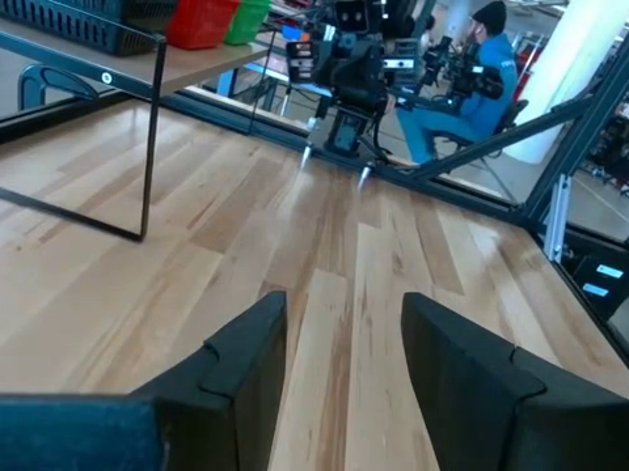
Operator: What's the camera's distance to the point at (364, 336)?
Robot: ~370 millimeters.
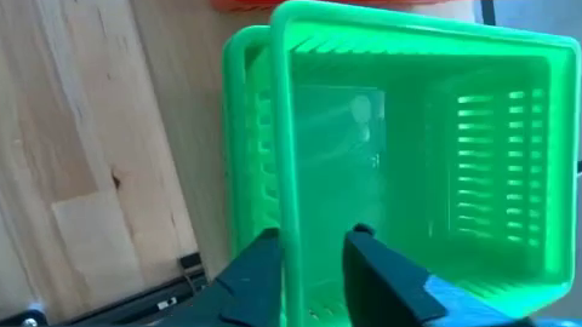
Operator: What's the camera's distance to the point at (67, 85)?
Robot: ~290 millimeters.
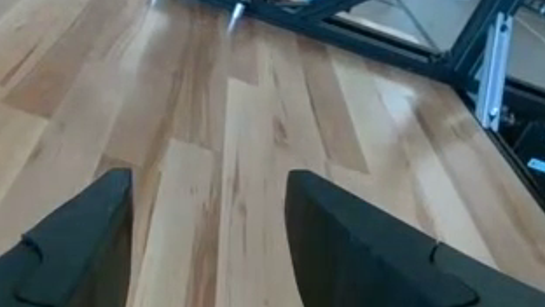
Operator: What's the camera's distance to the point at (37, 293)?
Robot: ~59 millimeters.
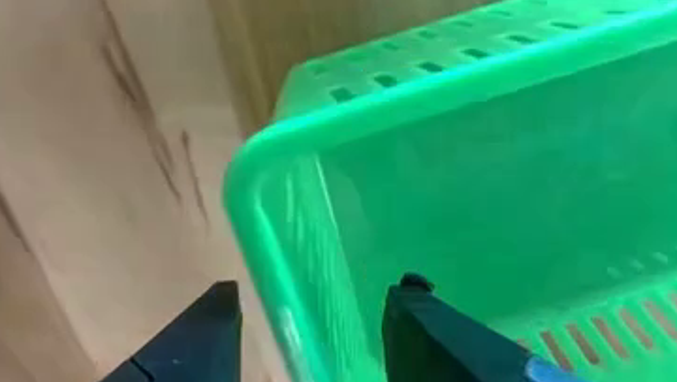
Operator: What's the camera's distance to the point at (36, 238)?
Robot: ~139 millimeters.
